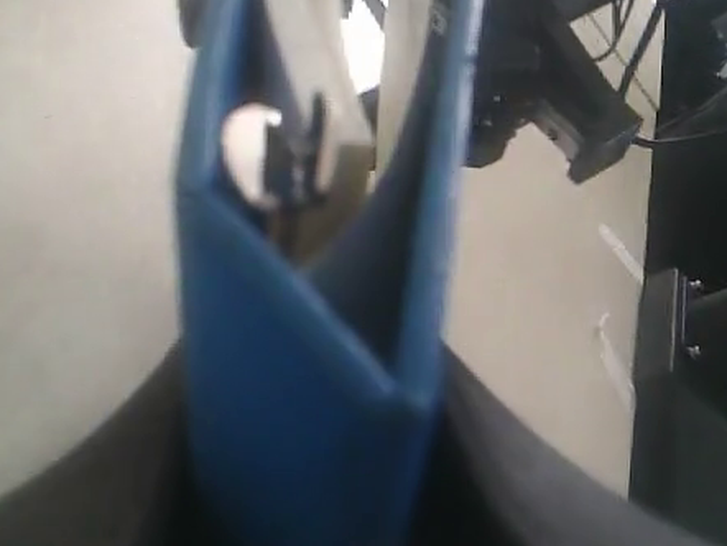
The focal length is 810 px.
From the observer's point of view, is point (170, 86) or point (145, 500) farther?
point (170, 86)

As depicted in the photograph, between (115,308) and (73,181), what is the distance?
0.046m

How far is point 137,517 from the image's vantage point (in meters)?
0.073

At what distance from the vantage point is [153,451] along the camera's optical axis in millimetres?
85

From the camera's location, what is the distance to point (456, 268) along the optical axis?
1.469ft

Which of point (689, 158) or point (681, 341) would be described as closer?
point (681, 341)

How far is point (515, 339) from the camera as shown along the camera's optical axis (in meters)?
0.466

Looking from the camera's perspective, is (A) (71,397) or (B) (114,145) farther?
(B) (114,145)

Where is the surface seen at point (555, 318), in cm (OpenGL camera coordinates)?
(11.7, -2.7, -51.0)

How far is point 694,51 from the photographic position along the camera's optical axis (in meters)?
1.164

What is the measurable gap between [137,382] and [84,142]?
0.285 feet

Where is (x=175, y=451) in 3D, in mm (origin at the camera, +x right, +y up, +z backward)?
(-20, -19, -88)

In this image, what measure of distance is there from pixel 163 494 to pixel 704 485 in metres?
0.493

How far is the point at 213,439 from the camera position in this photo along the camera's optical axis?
0.086 metres

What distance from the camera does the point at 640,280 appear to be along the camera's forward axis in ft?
2.084

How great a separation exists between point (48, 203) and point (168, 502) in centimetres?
19.7

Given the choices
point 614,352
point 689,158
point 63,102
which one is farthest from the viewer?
point 689,158

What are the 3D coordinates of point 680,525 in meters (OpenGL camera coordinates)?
(0.172, -0.137, -0.469)

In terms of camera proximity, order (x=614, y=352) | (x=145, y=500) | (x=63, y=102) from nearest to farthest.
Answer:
(x=145, y=500), (x=63, y=102), (x=614, y=352)

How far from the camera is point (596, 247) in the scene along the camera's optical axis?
59.8 centimetres

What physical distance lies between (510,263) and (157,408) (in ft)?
1.372

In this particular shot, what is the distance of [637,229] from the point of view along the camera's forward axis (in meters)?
0.675

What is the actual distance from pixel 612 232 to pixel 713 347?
11.0 centimetres
